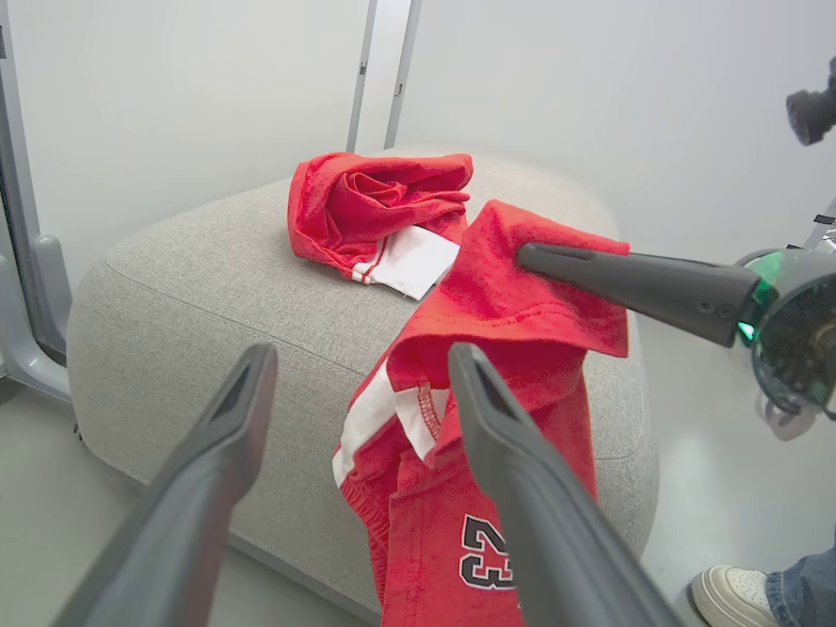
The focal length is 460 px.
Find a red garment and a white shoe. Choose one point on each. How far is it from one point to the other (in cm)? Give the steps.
Red garment: pixel (363, 199), depth: about 39.3 cm
White shoe: pixel (728, 586), depth: about 54.9 cm
Gap in the image plane: about 62.3 cm
Depth gap = 54.9 - 39.3 = 15.6 cm
Total distance = sqrt(gap in the image plane^2 + depth gap^2) = sqrt(62.3^2 + 15.6^2) = 64.2 cm
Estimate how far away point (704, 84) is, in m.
1.019
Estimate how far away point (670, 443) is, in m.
0.848
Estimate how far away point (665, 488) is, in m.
0.755
